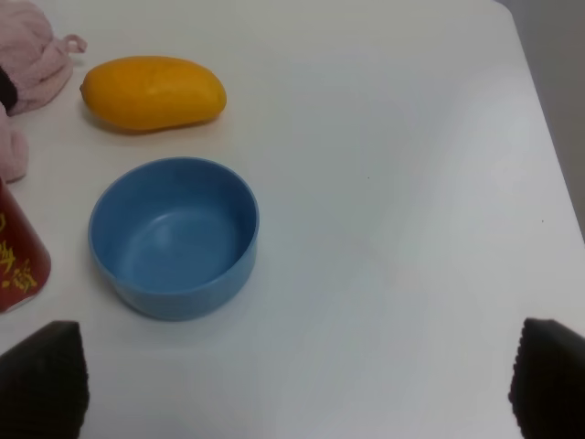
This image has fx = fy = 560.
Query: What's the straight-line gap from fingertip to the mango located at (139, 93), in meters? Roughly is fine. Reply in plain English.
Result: Distance from the claw tips to the mango located at (139, 93) is estimated at 0.39 meters.
